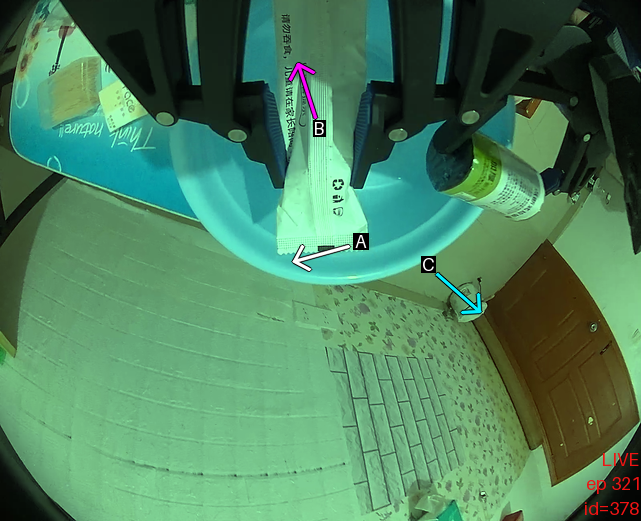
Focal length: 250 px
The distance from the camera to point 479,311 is 142.4 cm.
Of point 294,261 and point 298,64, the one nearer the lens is point 298,64.
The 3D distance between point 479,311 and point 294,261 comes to 174.2 cm.
